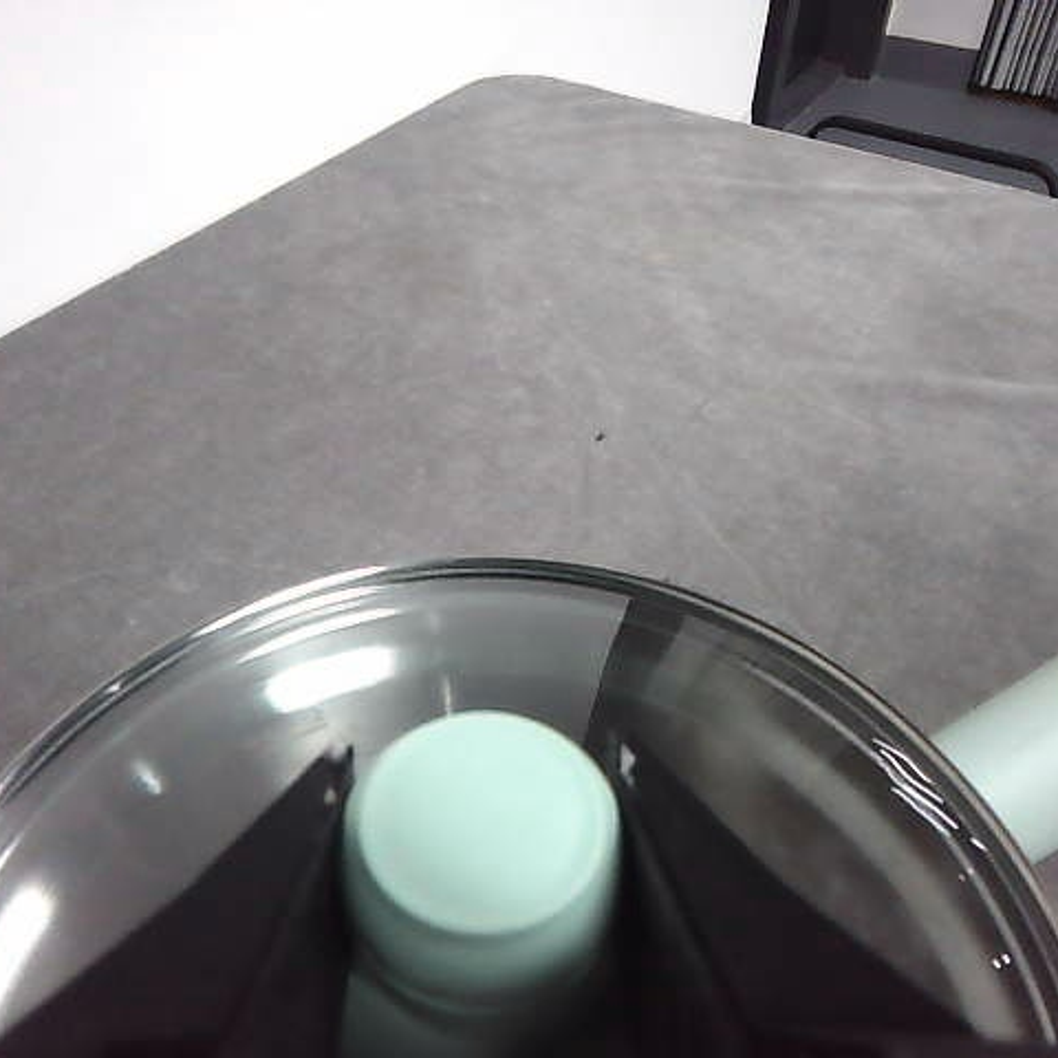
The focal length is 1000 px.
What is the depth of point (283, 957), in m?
0.086
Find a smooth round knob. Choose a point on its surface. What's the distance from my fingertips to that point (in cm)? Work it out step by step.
Where the fingertips would meet: pixel (489, 770), depth ≈ 12.3 cm
Smooth round knob: pixel (481, 827), depth ≈ 10.4 cm
Ahead = object depth − fingertip depth = 10.4 − 12.3 = -1.9 cm
Right of the fingertips ≈ -0.1 cm
Down from the fingertips ≈ 0.1 cm
Straight-line distance = √(ahead² + right² + down²) = √((-1.9)² + (-0.1)² + 0.1²) = 1.9 cm
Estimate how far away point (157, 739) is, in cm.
17.0
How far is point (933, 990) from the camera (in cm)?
14.3
